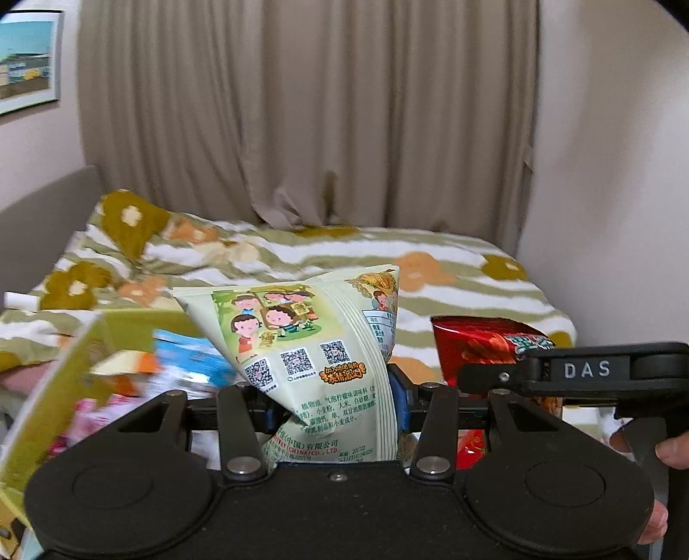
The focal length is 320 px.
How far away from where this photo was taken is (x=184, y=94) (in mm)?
1077

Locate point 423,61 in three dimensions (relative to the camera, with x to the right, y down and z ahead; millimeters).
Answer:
(349, -979, 1014)

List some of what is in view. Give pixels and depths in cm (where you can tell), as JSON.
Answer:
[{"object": "yellow-green box", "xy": [55, 388]}, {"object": "pale green snack bag", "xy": [310, 344], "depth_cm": 11.6}]

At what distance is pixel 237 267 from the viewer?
1040 mm

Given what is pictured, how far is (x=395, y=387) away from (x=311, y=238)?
1.103 meters

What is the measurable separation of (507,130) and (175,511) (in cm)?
155.4

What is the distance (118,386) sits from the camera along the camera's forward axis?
31.0 cm

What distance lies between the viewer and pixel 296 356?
11.3 centimetres

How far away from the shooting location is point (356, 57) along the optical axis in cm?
100.1

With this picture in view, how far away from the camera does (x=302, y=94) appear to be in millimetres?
1077

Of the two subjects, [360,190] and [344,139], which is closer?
[344,139]

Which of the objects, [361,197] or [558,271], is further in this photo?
[361,197]

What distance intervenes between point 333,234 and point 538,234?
2.901ft

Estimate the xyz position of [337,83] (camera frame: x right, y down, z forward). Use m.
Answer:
(-0.005, -0.836, 1.035)

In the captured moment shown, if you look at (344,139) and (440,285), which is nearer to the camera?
(440,285)

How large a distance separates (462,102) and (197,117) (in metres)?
1.138

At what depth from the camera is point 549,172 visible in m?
1.034

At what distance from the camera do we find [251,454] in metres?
0.065
